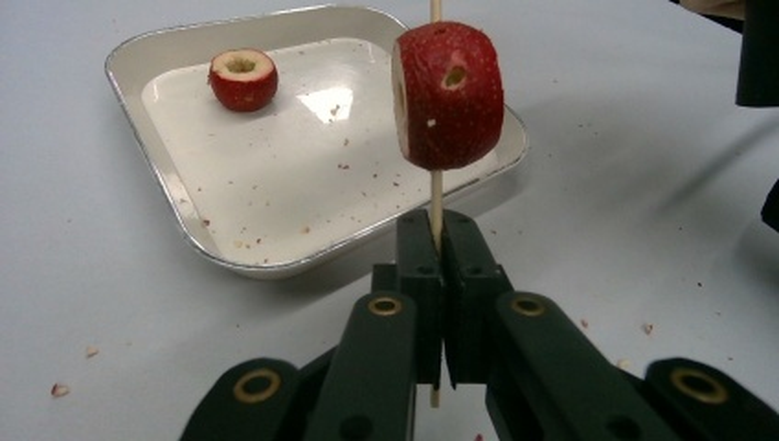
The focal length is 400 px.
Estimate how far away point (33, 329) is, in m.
0.12
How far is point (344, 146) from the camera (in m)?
0.18
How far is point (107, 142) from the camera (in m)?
0.17
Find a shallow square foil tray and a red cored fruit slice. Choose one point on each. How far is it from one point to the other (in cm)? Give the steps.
Shallow square foil tray: pixel (287, 179), depth ≈ 16.3 cm
Red cored fruit slice: pixel (241, 74), depth ≈ 17.3 cm
Difference across the image ≈ 5.2 cm
Depth difference = 17.3 - 16.3 = 1.0 cm
Distance = sqrt(difference across the image^2 + depth difference^2) = sqrt(5.2^2 + 1.0^2) = 5.3 cm
